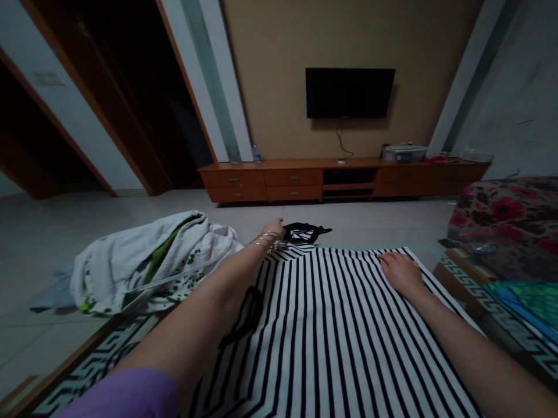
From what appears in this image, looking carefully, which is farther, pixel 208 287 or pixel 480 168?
pixel 480 168

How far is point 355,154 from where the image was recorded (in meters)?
1.827

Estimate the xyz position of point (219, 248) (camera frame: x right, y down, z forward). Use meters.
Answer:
(-0.144, 0.132, 0.484)

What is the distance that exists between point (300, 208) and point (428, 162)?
4.450 ft

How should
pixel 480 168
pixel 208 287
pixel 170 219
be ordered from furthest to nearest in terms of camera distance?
pixel 480 168, pixel 170 219, pixel 208 287

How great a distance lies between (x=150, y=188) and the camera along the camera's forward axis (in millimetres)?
2629

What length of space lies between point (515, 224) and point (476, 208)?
0.628ft

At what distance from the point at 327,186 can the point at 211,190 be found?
3.547 feet

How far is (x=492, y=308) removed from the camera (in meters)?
0.263

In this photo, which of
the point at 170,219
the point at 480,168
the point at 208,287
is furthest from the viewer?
the point at 480,168

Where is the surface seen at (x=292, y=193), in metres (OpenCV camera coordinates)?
(0.136, -0.193, 1.681)

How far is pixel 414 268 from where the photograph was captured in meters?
0.334

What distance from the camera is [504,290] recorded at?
26.7 centimetres

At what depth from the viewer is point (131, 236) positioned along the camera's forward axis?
0.472 meters

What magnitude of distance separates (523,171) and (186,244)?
87.97 inches

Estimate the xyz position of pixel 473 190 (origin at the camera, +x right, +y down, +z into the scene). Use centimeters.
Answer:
(93.9, -12.5, 72.4)

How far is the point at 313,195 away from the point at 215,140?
112.9 centimetres

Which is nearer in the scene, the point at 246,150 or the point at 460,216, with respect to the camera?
the point at 460,216

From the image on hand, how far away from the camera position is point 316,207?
6.313ft

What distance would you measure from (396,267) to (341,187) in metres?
1.376

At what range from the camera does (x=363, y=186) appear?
5.327 ft

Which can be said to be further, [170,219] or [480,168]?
[480,168]

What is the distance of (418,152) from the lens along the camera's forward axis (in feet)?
4.933
